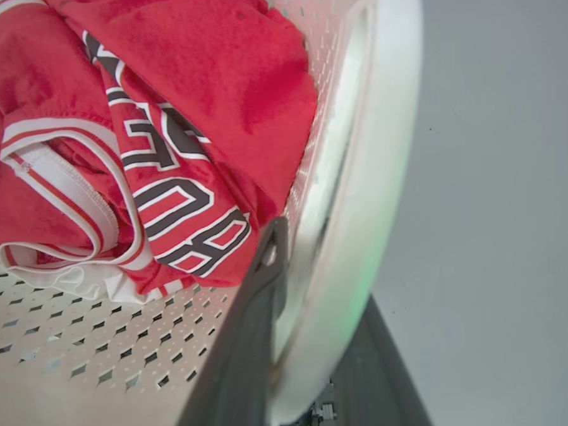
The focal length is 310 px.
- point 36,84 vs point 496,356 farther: point 496,356
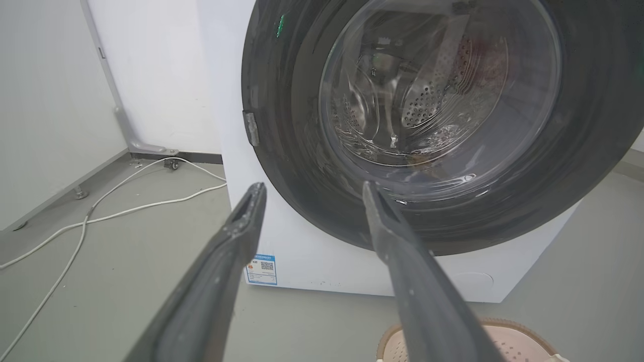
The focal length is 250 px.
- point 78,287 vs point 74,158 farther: point 74,158
